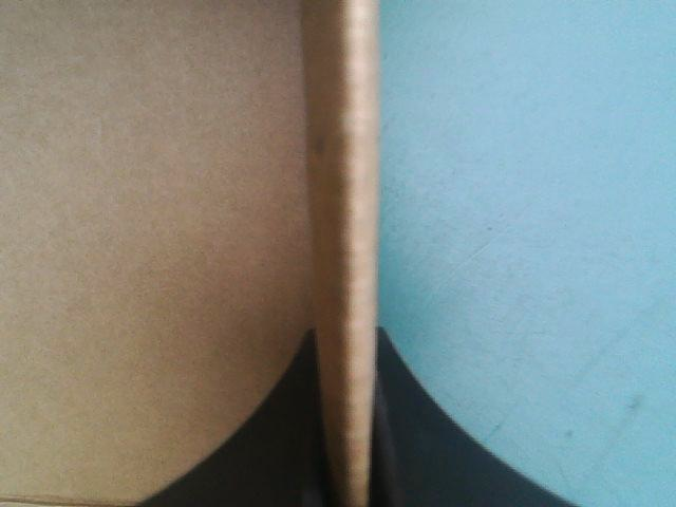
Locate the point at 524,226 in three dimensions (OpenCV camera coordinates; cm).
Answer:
(10.0, -0.1, 27.9)

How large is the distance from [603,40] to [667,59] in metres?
0.03

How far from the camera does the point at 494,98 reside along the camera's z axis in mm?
279

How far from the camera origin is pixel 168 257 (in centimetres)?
16.5

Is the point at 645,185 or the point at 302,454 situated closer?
the point at 302,454

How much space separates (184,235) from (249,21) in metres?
0.07

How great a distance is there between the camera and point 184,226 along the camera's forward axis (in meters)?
0.16

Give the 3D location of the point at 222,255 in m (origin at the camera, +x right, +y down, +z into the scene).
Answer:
(-0.036, 0.008, 0.163)

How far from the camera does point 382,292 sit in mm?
283

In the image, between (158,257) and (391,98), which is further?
(391,98)

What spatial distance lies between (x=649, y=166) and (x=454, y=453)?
0.848 ft

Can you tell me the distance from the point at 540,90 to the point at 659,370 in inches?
6.27

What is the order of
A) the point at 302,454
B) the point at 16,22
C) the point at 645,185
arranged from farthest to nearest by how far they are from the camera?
the point at 645,185, the point at 16,22, the point at 302,454

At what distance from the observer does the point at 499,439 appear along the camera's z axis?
280 millimetres

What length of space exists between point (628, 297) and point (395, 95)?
0.16 meters

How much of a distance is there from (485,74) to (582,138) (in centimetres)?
6.1

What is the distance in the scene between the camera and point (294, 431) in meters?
0.08

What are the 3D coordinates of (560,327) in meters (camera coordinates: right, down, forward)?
(0.118, 0.052, 0.278)

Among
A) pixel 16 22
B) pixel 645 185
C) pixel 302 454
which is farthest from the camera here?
pixel 645 185

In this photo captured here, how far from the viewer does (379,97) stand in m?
0.28

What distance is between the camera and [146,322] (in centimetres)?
16.7

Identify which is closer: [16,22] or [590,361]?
[16,22]

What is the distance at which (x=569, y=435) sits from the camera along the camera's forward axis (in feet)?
0.91
